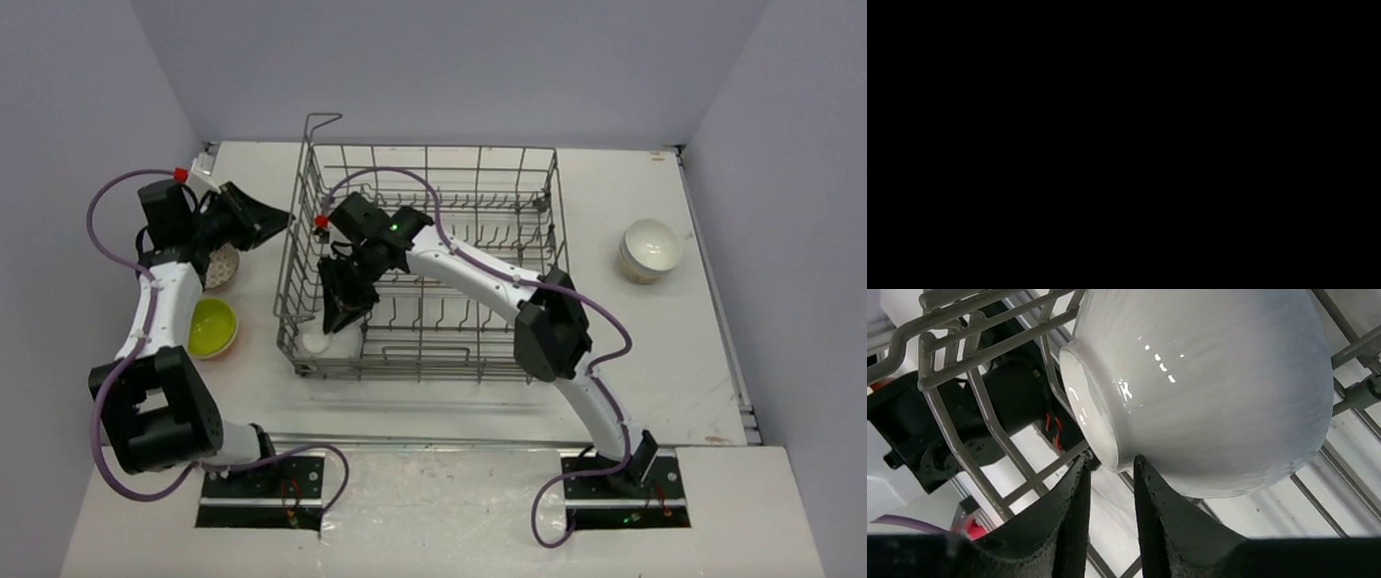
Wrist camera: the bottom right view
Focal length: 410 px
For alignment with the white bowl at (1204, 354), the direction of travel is right.
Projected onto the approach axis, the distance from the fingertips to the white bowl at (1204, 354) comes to 0.008 m.
